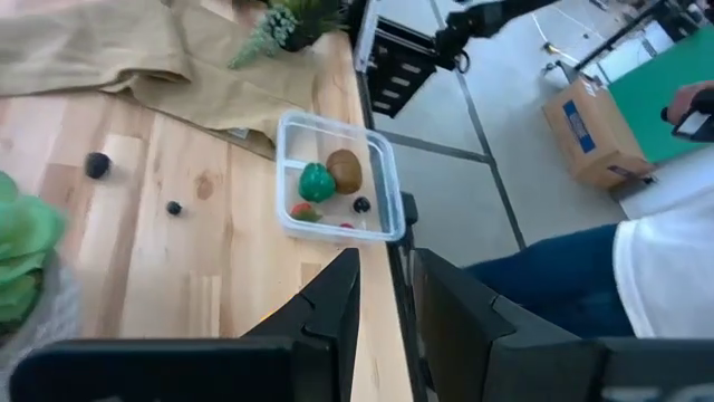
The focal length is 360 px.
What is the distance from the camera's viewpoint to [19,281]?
20.1 cm

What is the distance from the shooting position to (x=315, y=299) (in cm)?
7.1

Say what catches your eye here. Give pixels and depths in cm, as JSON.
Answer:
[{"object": "dark berry", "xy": [362, 206], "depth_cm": 52.2}]

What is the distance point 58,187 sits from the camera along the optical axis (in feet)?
1.199

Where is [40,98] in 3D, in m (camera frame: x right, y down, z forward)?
(-0.353, -0.117, 0.397)

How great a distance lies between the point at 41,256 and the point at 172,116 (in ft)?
0.963

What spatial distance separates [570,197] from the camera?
2664 mm

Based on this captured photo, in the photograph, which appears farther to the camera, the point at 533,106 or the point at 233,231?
the point at 533,106

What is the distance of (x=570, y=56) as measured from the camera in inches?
152.33

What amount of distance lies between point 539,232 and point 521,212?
166mm

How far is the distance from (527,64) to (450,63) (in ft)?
10.320

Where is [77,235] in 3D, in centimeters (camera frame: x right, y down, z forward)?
(-27.9, 3.0, 35.4)

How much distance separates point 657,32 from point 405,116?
2932 mm

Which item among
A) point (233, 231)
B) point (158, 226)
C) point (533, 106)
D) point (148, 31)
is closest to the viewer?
point (158, 226)

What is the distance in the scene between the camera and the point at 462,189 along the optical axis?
6.856ft

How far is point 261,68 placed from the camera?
575mm

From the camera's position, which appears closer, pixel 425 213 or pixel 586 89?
pixel 425 213

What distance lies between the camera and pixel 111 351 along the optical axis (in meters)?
0.034
